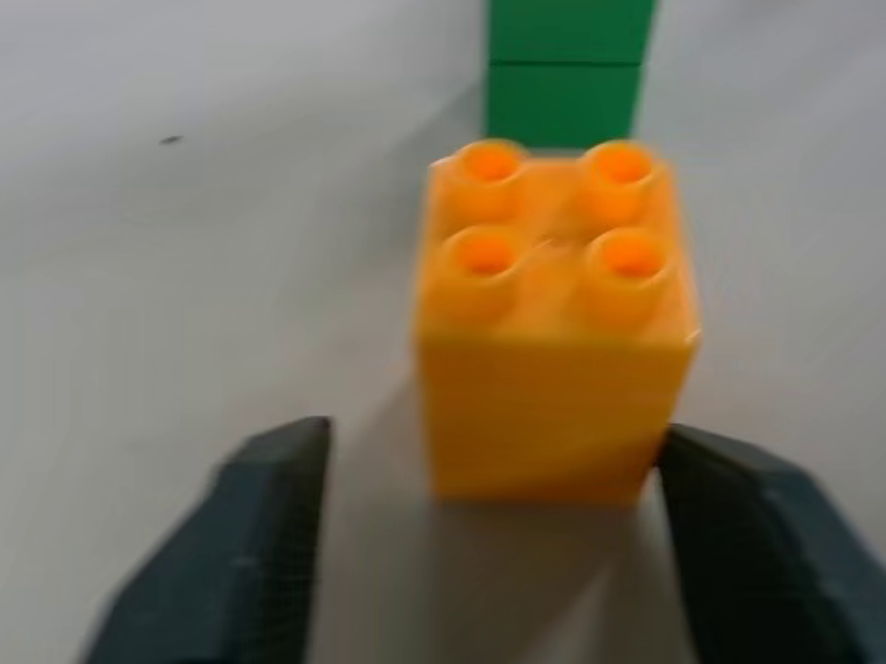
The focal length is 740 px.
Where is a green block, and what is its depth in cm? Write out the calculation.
Position in the image: (543, 107)
Opposite edges: (487, 105), (632, 107)
Apparent size = sqrt((632 - 487)**2 + (107 - 105)**2) = 145 px
Actual size ~ 2.9 cm
Depth = focal length * actual size / apparent size = 740 * 2.9 / 145 = 14.8 cm
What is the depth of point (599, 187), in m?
0.090
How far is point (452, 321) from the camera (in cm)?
8.0
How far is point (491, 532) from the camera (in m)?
0.100
